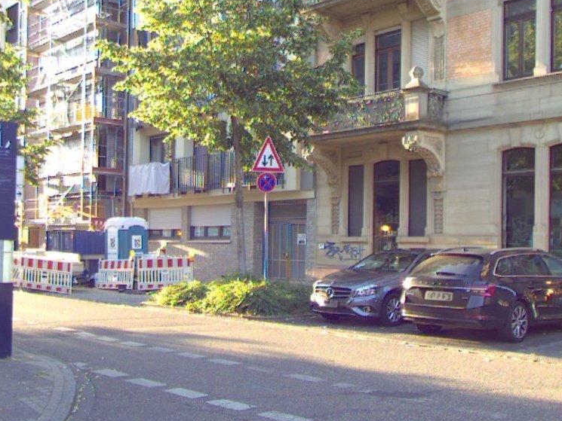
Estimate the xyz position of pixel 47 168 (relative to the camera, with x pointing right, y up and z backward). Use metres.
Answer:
(-10.58, 1.86, -32.56)

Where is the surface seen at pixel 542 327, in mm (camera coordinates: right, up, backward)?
(4470, -1955, -13514)

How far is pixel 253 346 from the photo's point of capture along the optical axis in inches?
406

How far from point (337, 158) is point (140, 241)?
708 centimetres

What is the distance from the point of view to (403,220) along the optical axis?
21.5 m

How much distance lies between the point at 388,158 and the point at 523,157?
478 cm

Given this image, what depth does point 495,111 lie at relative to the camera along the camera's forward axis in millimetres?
19509

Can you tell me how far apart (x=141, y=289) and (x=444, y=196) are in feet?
29.2

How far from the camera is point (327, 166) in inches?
905

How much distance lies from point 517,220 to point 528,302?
776cm

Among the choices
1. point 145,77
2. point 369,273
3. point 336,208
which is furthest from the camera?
point 336,208

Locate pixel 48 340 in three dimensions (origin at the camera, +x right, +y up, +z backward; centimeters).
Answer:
(-336, -181, -1037)

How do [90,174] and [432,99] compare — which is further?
[90,174]

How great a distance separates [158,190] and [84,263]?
4896 millimetres

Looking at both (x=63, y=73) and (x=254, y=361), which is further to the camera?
(x=63, y=73)

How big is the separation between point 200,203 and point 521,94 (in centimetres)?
1284

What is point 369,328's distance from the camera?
13307 millimetres

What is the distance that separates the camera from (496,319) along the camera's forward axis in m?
12.3

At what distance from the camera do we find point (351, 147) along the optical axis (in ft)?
74.9

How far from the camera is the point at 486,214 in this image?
19641 millimetres

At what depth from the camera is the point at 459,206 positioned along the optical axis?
2022 centimetres

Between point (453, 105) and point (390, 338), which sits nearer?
point (390, 338)

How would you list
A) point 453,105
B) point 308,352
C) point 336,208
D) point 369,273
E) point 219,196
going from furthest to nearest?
point 219,196 > point 336,208 > point 453,105 > point 369,273 > point 308,352
